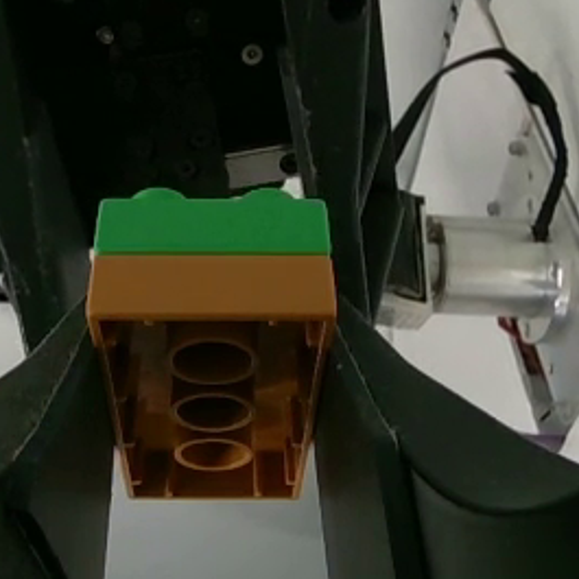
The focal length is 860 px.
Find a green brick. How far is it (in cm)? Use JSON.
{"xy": [156, 221], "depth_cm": 11.7}
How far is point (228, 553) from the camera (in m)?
1.533
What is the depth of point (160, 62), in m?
0.204
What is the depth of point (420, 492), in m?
0.067
